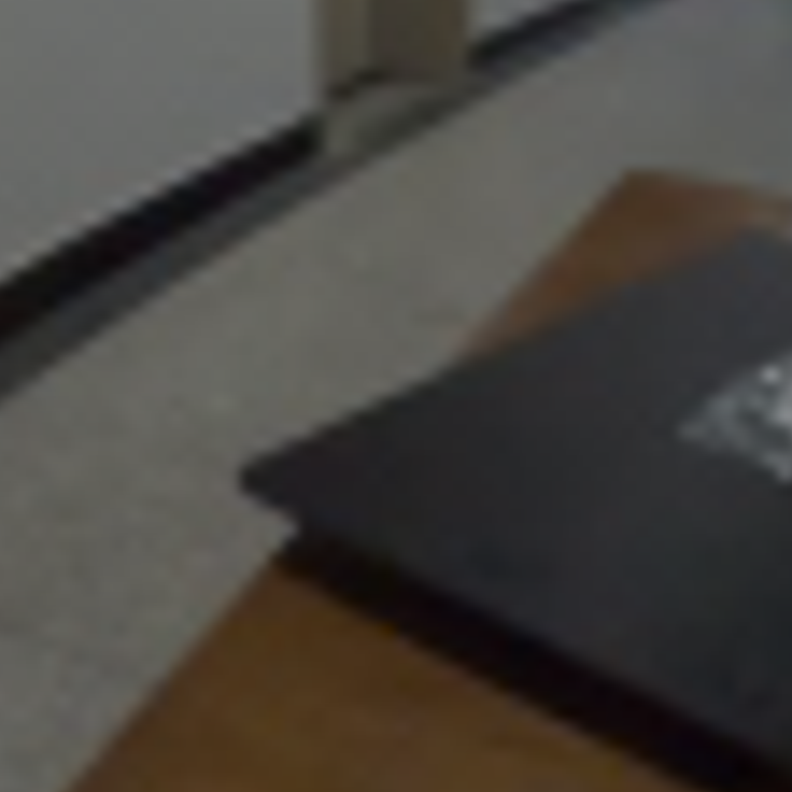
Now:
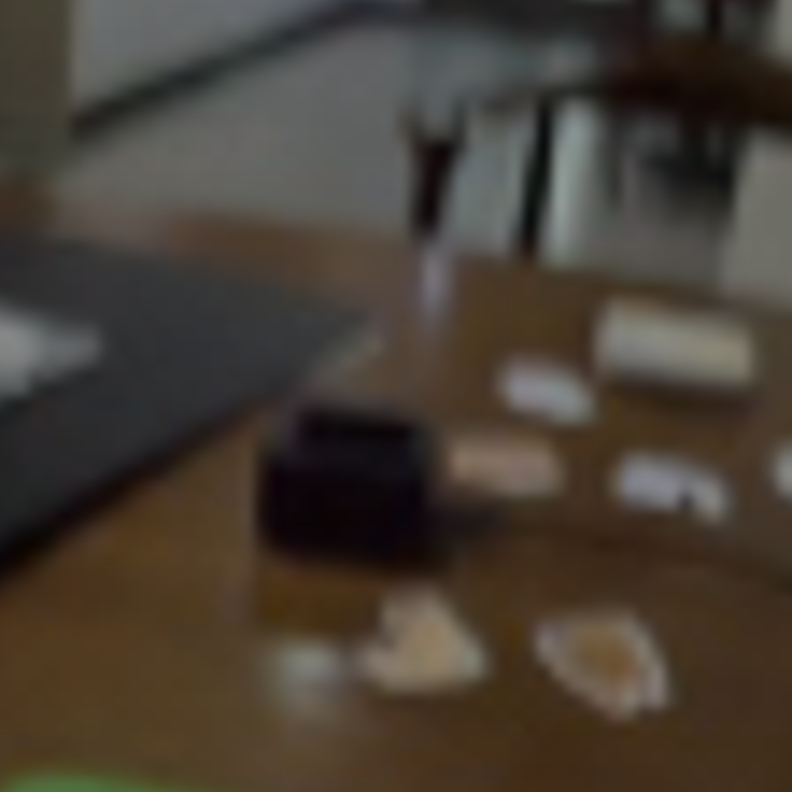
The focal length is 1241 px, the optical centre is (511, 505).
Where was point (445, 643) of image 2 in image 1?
out of view
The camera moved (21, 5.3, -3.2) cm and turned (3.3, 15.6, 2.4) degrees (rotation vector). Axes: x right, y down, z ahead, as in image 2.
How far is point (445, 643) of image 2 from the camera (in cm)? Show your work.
Same point in image 1: out of view, so can't triangulate
Estimated depth ~ 33.6 cm
